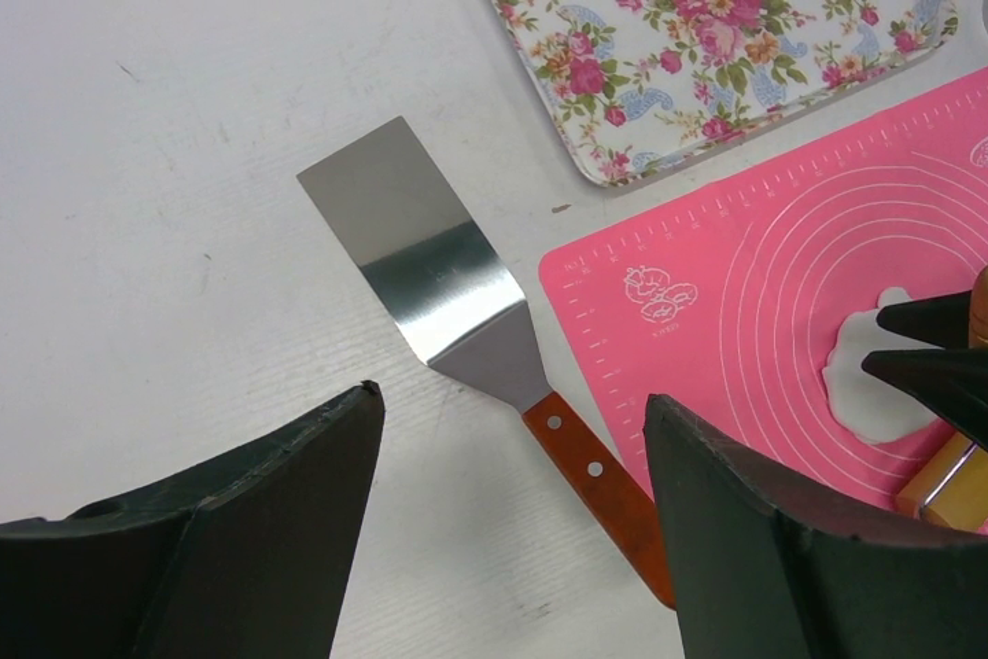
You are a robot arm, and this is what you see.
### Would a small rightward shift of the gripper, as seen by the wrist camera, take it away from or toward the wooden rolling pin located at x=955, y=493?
toward

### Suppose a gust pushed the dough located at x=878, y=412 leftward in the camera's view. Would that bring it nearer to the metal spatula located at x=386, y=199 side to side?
yes

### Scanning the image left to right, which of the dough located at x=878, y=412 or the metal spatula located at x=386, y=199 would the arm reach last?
the dough

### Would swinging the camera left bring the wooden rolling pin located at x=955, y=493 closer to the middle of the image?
no

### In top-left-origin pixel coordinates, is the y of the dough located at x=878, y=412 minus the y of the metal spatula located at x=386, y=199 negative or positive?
positive

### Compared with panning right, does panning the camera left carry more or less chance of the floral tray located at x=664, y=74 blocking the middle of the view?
less

